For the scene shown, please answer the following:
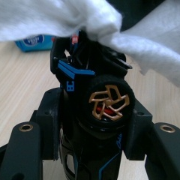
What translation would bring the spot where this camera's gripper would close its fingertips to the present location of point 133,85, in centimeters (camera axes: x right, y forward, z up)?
(6.7, 14.0, 1.4)

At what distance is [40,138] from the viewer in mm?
62

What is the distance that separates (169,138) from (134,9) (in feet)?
0.191

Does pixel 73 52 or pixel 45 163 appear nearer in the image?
pixel 73 52

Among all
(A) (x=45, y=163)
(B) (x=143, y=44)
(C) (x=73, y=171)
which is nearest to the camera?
(B) (x=143, y=44)

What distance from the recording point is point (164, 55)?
7.6cm

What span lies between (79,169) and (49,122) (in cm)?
3.4

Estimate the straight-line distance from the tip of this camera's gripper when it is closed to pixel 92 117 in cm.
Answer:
3.9

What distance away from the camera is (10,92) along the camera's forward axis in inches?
9.25

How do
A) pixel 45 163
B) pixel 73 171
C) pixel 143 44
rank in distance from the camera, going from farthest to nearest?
pixel 45 163 > pixel 73 171 > pixel 143 44

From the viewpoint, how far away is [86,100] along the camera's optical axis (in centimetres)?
7.2

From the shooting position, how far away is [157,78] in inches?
10.47

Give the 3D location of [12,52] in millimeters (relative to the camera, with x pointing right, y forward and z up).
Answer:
(-146, 292, 70)

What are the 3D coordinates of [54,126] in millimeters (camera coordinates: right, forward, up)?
(-16, 74, -17)

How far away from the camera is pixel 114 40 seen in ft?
0.228

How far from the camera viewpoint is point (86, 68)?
0.078 m

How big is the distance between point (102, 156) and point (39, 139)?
0.038 meters

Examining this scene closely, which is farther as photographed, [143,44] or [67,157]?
[67,157]

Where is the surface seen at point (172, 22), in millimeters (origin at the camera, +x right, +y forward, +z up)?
(41, 85, 34)

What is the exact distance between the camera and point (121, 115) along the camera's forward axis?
77 mm

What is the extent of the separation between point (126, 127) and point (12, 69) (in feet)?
0.796

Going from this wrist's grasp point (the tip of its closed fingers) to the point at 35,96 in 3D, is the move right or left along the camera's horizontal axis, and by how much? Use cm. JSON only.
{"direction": "left", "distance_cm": 7.7}

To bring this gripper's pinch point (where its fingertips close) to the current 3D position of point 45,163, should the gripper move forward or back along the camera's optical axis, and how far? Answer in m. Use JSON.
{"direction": "forward", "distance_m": 0.064}

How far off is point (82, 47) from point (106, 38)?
0.57 inches

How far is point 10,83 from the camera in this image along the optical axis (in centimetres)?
24.6

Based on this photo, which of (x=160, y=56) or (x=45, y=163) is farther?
(x=45, y=163)

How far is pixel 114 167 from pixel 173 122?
0.160m
